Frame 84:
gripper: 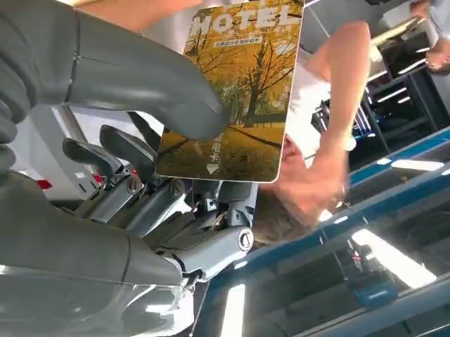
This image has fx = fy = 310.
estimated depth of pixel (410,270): 2.3m.
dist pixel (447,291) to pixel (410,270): 0.3m.
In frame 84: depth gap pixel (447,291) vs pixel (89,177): 0.7m.
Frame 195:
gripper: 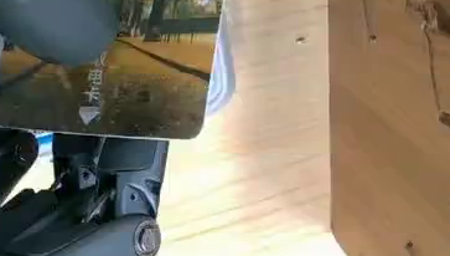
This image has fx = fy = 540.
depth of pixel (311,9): 0.2m.
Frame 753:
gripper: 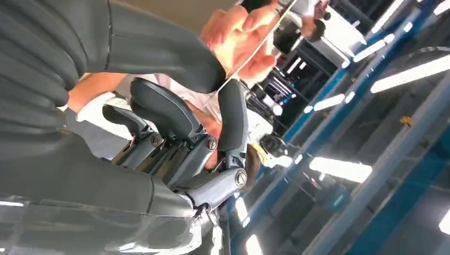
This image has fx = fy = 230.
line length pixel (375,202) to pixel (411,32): 3.5m.
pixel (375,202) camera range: 2.2m.
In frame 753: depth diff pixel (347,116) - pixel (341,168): 1.3m.
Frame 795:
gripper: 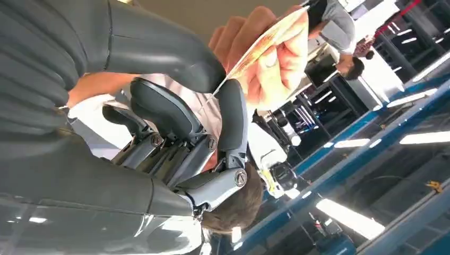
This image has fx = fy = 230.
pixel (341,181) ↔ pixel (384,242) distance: 1.9m.
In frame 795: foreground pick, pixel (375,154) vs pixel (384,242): Pixel (384,242).
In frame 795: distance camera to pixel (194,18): 0.4m.
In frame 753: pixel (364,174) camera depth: 2.4m.
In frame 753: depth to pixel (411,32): 4.0m.
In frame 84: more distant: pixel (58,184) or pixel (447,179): Pixel (447,179).
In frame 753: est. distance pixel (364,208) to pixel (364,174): 0.3m.
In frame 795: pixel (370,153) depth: 3.8m.
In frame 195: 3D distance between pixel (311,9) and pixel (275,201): 0.1m.
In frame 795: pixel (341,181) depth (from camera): 3.9m.
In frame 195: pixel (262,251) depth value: 0.3m.
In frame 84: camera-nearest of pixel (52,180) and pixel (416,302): Pixel (52,180).
